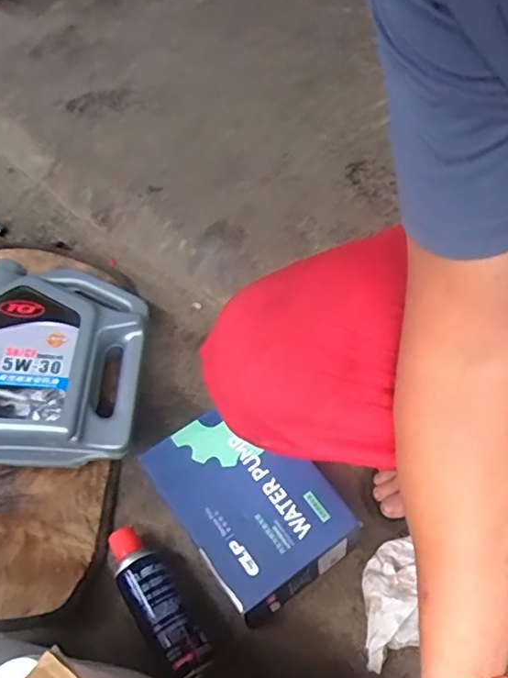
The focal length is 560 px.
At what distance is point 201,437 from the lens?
645 millimetres

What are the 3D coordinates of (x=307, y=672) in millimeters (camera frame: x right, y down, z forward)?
(61, 382, 597)

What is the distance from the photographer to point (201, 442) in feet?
2.107

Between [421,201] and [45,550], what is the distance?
23.86 inches

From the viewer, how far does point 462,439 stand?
32.0 cm

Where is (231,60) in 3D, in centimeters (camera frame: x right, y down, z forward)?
(-3.9, -54.9, 119.6)

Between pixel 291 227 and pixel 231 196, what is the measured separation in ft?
0.408

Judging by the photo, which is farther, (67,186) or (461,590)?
(67,186)

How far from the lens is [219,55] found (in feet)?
3.986

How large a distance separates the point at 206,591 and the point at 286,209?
0.596m

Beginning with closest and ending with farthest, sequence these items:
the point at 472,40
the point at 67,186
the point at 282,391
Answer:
1. the point at 472,40
2. the point at 282,391
3. the point at 67,186

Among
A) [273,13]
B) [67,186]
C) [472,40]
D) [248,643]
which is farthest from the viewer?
[273,13]

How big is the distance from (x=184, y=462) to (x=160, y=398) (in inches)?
7.50

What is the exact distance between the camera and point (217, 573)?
0.563 metres

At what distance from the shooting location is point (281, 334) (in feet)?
1.196

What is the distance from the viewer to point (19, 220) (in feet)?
3.409

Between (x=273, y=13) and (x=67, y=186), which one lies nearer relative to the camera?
(x=67, y=186)

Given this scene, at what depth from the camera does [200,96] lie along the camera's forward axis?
1129mm

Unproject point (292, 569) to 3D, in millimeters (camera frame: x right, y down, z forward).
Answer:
(41, 240, 554)

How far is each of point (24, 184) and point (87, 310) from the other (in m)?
0.413

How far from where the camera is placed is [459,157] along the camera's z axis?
26.3 cm

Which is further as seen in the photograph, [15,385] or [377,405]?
[15,385]

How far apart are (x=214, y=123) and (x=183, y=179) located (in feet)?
0.476
